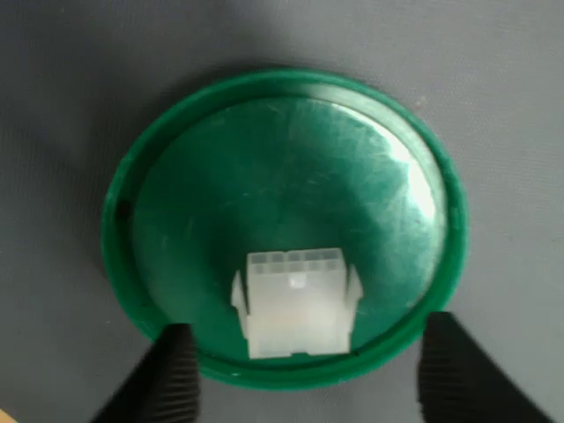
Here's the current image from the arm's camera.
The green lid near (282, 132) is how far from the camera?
Estimated at 4.8 in.
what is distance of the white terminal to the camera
It's roughly 5.0 in from the lens.
